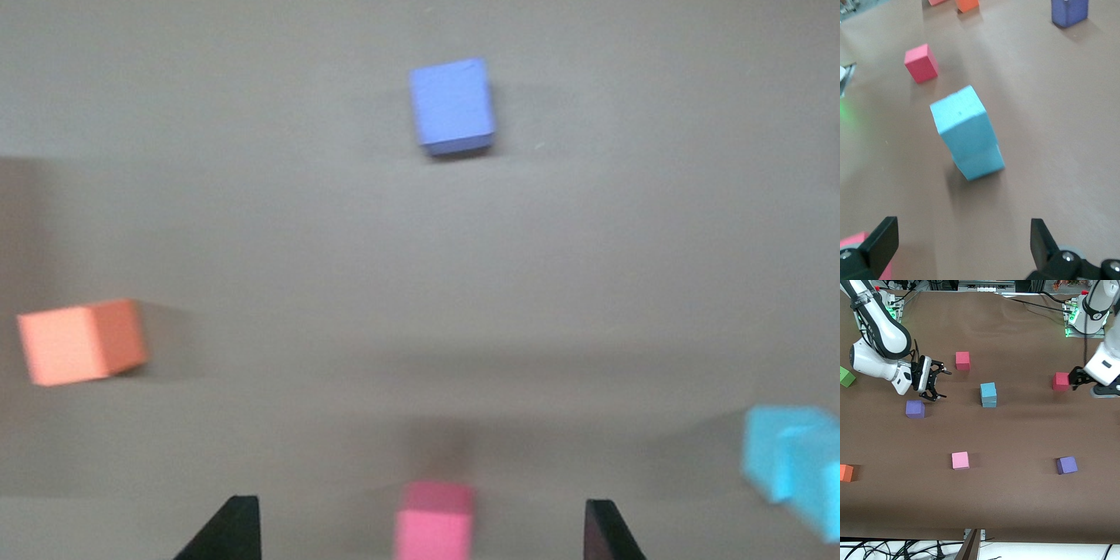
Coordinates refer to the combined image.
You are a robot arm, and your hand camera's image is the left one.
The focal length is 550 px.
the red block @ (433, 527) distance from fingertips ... 0.340 metres
